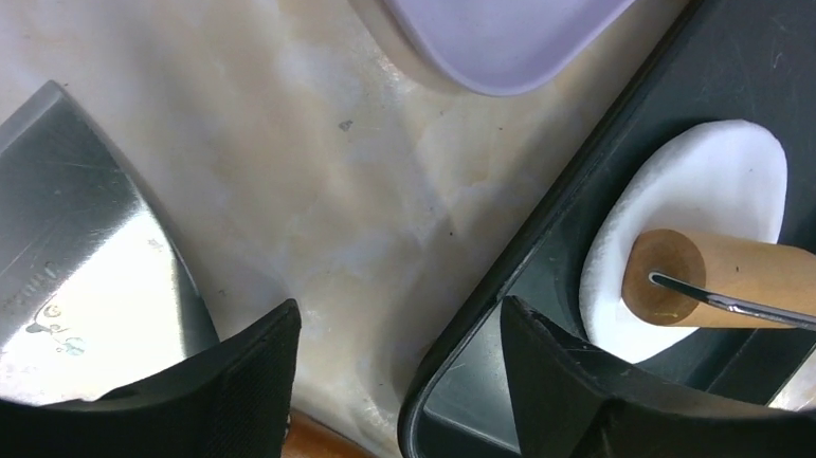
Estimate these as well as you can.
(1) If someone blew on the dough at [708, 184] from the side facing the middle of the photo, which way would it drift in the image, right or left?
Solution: Right.
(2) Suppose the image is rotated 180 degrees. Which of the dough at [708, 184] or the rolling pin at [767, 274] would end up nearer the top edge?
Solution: The rolling pin.
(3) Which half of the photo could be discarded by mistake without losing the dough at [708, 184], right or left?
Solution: Left.
